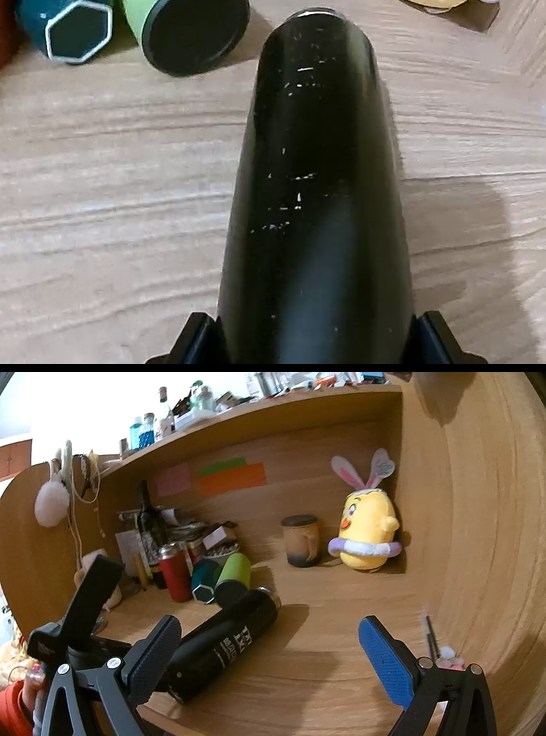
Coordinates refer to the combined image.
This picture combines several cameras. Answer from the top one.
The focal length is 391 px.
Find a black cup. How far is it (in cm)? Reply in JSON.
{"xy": [315, 255], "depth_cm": 10.1}
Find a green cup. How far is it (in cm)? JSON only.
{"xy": [171, 1], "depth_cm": 16.6}
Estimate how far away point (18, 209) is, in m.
0.14
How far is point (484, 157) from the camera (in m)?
0.26
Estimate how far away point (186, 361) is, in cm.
8.8
